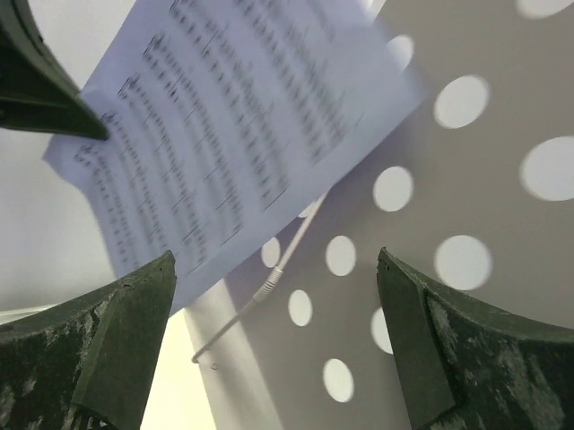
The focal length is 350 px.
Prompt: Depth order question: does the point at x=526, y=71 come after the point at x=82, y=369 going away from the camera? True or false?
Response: true

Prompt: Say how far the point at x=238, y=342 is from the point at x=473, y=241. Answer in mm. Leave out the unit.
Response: 162

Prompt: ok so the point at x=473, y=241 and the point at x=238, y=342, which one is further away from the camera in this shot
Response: point at x=238, y=342

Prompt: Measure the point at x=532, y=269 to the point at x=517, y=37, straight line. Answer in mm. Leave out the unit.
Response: 81

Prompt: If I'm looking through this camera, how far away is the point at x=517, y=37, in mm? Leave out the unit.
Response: 122

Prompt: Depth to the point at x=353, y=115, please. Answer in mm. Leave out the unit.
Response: 167

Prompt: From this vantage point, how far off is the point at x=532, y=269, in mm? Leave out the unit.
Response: 112

